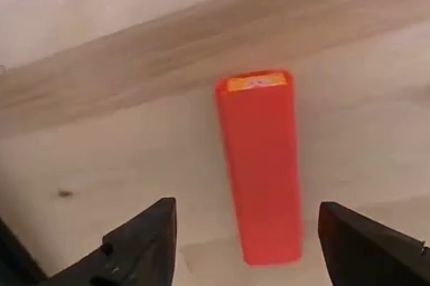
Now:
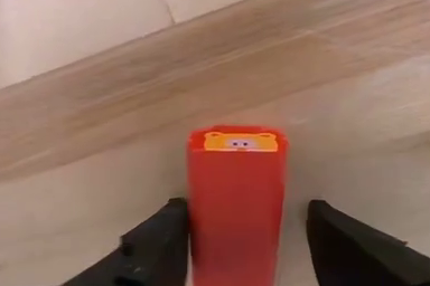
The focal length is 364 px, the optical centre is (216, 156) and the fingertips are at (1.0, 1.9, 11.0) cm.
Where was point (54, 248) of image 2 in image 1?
[121, 178]
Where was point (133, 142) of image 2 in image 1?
[197, 86]
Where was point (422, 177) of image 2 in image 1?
[427, 120]
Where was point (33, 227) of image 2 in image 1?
[106, 159]
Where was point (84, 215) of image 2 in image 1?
[149, 149]
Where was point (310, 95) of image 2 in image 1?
[344, 49]
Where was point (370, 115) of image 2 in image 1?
[389, 67]
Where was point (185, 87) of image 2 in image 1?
[243, 41]
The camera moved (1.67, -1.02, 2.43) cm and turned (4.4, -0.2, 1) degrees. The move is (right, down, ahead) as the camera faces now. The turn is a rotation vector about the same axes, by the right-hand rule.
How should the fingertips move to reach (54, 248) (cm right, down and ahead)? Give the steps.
Match in image 1: (121, 178)
Lens distortion: small
Corrected for the turn = (121, 178) rotated by (-4.4, 0.2, -1) degrees = (122, 208)
Disparity in x = 122 - 54 = 68 px
Pixels from centre = 122 - 216 = -94 px
Depth = (focal length * move right - pixels from centre * move ahead) / disparity = (364 * 1.67 - (-94) * 2.43) / 68 = (607.88 - (-228.42)) / 68 = 836.3 / 68 = 12.3 cm
Right of the camera = (x - centre x) * depth / focal length = (54 - 216) * 12.3 / 364 = -5.5 cm
Down from the camera = (y - centre y) * depth / focal length = (248 - 156) * 12.3 / 364 = 3.1 cm
From the fingertips = (right, down, depth) - fingertips = (-5.5, 3.1, 12.3) - (1.0, 1.9, 11.0) = (-6.5, 1.2, 1.3) cm
Is that point where the fingertips would close? no
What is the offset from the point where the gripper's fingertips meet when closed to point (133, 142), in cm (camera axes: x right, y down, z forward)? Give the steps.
Match in image 1: (197, 86)
Lens distortion: small
Corrected for the turn = (197, 86) rotated by (-4.4, 0.2, -1) degrees = (198, 115)
Disparity in x = 198 - 133 = 65 px
Pixels from centre = 198 - 216 = -18 px
Depth = (focal length * move right - pixels from centre * move ahead) / disparity = (364 * 1.67 - (-18) * 2.43) / 65 = (607.88 - (-43.74)) / 65 = 651.62 / 65 = 10.0 cm
Right of the camera = (x - centre x) * depth / focal length = (133 - 216) * 10.0 / 364 = -2.3 cm
Down from the camera = (y - centre y) * depth / focal length = (142 - 156) * 10.0 / 364 = -0.4 cm
From the fingertips = (right, down, depth) - fingertips = (-2.3, -0.4, 10.0) - (1.0, 1.9, 11.0) = (-3.3, -2.3, -1.0) cm
Is that point where the fingertips would close? no
